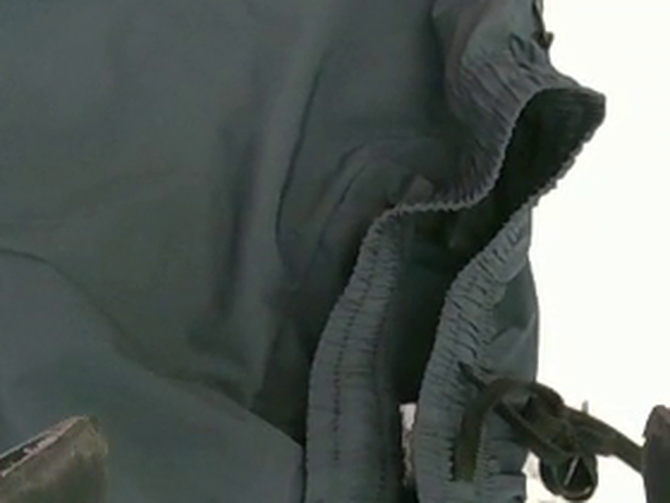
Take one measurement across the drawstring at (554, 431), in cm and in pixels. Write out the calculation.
Actual size ≈ 3.6 cm
Edges: (543, 484), (561, 399)
Size in pixels = √((561 − 543)² + (484 − 399)²) = 87 px
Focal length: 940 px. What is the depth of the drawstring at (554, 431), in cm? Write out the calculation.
Distance from the camera = focal length × actual size ÷ size in pixels = 940 × 3.6 ÷ 87 = 38.9 cm
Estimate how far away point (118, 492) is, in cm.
34.3
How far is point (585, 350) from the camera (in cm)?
41.5
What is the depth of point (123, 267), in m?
0.373
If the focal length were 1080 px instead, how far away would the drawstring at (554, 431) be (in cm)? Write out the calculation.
Distance from the camera = focal length × actual size ÷ size in pixels = 1080 × 3.6 ÷ 87 = 44.7 cm
